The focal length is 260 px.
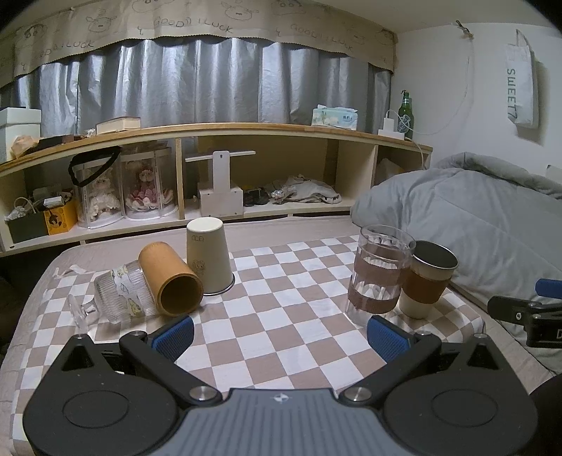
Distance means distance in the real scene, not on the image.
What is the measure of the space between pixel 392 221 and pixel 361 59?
0.87m

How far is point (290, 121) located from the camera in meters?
1.04

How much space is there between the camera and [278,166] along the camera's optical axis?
1048 mm

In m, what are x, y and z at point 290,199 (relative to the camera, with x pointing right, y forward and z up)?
(0.036, 0.944, 0.209)

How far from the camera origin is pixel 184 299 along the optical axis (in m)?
0.37

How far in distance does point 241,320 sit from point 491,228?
2.014 feet

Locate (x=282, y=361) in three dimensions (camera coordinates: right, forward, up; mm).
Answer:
(2, 297, -125)

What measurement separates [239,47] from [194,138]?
1.423ft

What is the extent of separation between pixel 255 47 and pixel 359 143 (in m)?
0.60

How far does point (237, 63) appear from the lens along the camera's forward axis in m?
0.83

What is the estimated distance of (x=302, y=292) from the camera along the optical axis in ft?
1.38

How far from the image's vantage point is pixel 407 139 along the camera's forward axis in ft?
3.09

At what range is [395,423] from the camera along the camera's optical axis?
0.05 metres

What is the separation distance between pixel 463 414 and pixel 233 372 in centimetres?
27.2

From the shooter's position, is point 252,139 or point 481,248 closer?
point 481,248

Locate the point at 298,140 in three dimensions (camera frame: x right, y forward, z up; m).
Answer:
(0.074, 1.027, 0.486)

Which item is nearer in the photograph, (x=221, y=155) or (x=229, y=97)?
(x=221, y=155)

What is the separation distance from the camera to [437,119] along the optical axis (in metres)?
0.91

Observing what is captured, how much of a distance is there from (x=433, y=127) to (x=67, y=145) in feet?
4.57

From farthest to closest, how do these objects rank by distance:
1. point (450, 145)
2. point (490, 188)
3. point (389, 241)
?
point (450, 145) → point (490, 188) → point (389, 241)

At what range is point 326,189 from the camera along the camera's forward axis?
3.247 feet

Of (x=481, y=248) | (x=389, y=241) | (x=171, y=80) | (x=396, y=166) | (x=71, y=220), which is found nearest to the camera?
(x=389, y=241)

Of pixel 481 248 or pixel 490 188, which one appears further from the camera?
pixel 490 188
